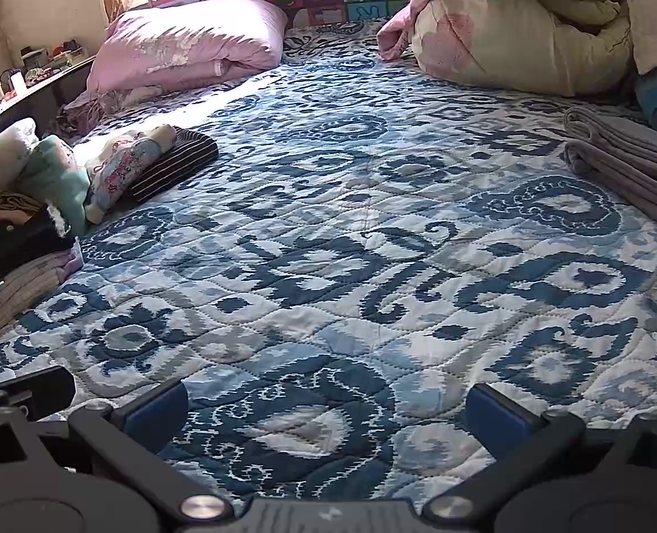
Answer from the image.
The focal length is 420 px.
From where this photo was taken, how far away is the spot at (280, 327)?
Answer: Approx. 38.9 cm
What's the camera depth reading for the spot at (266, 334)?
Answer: Approx. 38.5 cm
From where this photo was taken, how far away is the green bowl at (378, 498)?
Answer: Can't see any green bowl
